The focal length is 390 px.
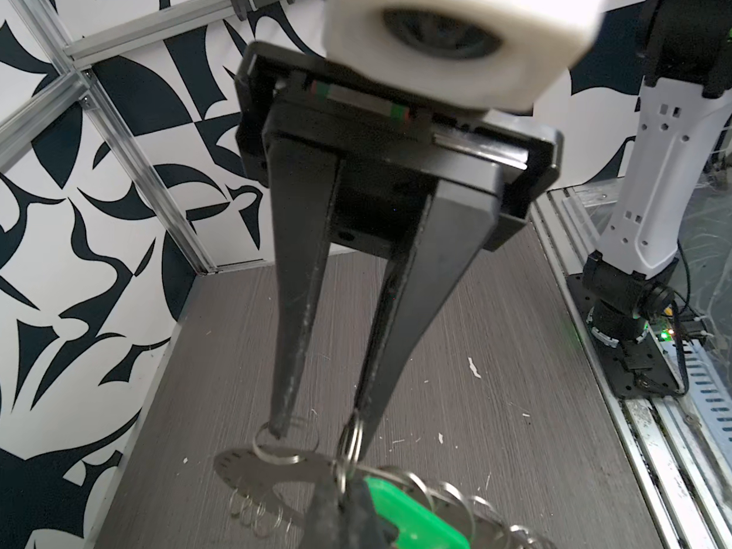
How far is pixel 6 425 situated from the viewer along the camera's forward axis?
1.544 feet

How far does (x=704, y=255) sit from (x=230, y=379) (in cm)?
77.3

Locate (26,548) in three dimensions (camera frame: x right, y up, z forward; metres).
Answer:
(-0.439, -0.331, 0.471)

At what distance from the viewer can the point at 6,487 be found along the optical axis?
0.460 metres

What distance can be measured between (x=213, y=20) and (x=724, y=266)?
83.2 centimetres

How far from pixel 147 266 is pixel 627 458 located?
82.4cm

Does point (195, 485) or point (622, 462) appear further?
point (195, 485)

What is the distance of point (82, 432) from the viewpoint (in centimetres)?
57.2

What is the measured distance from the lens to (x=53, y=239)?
56.7 cm

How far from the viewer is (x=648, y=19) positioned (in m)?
0.333

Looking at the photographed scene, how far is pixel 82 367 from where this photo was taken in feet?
1.930

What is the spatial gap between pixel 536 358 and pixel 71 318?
70.8 cm

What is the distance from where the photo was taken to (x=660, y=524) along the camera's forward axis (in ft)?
1.418

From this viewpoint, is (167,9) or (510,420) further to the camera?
(167,9)

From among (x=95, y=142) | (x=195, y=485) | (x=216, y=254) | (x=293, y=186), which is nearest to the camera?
(x=293, y=186)

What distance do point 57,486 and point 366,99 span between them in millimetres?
682

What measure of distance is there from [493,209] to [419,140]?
0.029 meters

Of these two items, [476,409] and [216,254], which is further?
[216,254]

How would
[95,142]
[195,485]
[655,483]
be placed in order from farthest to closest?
[95,142] > [195,485] > [655,483]

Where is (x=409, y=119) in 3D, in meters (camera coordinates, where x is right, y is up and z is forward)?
(0.013, 0.044, 0.120)

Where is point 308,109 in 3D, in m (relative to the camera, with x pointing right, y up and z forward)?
(-0.017, 0.045, 0.115)

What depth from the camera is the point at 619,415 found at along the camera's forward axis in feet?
1.669

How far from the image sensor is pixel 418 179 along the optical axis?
0.393 feet
